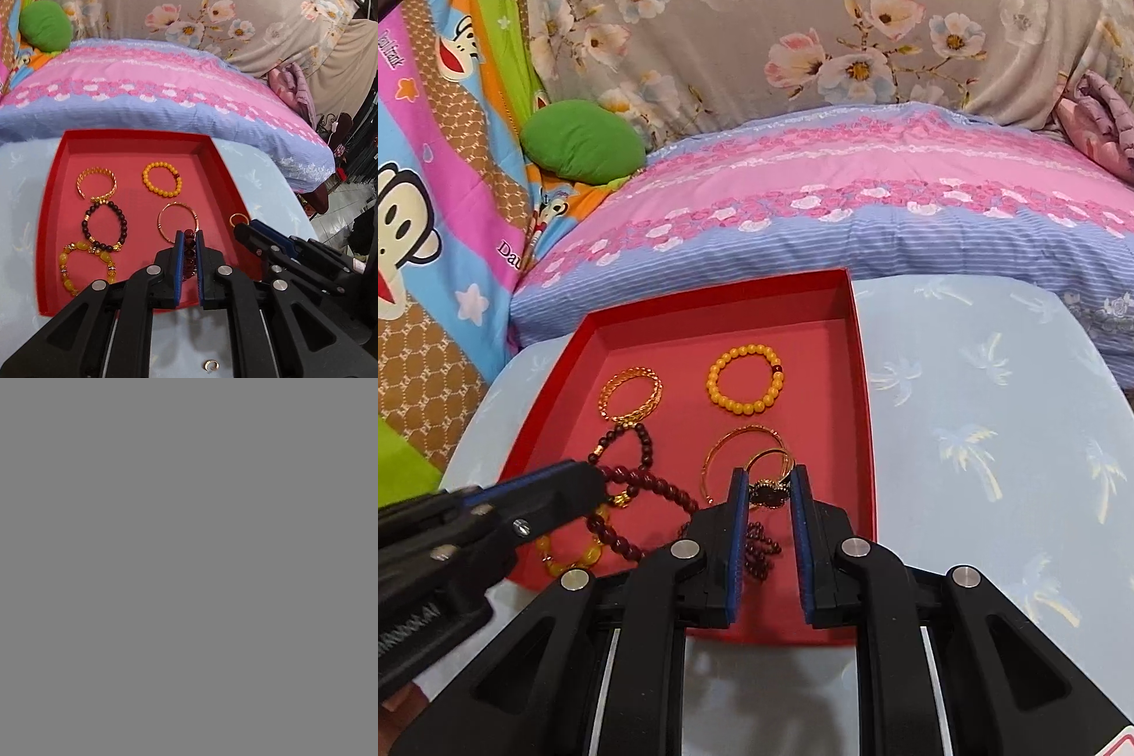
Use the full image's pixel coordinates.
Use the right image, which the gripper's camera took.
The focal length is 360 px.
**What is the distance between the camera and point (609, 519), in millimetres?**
214

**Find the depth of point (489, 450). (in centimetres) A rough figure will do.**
30

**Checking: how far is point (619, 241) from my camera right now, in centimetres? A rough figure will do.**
45

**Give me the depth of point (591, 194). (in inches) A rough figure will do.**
27

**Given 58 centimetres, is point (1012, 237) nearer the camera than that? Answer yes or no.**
yes

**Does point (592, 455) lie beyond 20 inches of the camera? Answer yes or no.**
no

